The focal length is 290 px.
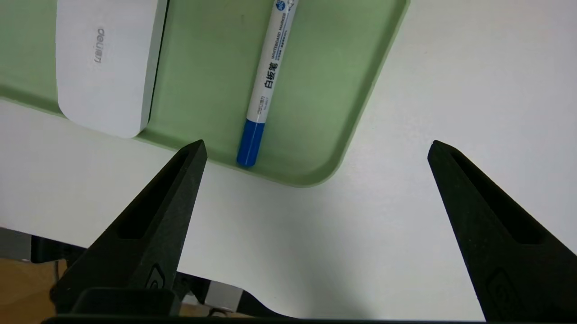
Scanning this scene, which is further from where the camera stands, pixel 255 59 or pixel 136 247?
pixel 255 59

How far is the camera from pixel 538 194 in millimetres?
269

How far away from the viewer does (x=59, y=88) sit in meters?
0.20

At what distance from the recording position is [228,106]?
0.782ft

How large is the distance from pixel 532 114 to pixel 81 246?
0.43 metres

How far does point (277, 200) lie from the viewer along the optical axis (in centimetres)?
27.1

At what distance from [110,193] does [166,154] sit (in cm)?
7.0

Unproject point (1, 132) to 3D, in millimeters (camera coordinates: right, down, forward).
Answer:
(-247, -27, 247)

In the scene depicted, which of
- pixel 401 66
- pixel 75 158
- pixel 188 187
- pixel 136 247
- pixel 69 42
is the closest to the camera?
pixel 136 247

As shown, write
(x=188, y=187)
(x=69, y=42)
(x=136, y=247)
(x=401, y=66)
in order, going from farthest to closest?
(x=401, y=66) → (x=69, y=42) → (x=188, y=187) → (x=136, y=247)

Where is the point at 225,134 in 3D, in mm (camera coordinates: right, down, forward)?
(-55, -25, 247)

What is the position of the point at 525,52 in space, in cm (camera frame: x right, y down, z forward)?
(18.1, -8.6, 22.4)

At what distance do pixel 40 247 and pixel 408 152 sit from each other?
1.212ft

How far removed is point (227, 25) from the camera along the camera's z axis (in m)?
0.22

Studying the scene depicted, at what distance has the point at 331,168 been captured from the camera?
259 mm

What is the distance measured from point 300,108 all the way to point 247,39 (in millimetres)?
66

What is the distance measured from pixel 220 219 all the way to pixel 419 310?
9.40 inches

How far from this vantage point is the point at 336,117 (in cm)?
24.2

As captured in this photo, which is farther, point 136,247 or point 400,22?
point 400,22

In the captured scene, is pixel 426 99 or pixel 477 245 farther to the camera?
pixel 426 99

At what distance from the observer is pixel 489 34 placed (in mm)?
219

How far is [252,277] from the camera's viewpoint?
30.4 centimetres
